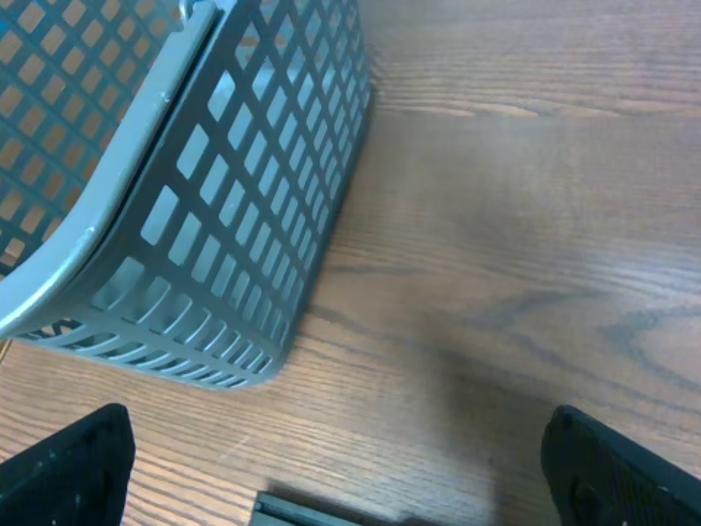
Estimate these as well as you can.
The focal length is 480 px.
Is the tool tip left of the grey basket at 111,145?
no
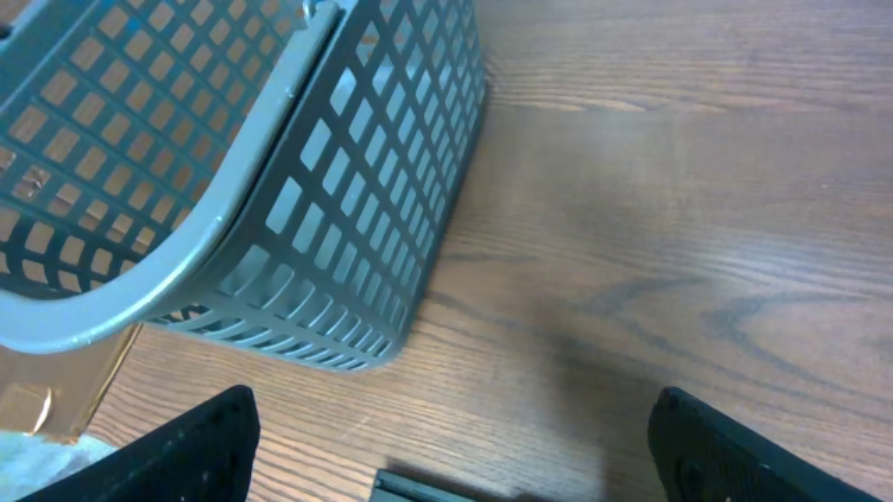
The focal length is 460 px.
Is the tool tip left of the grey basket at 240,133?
no
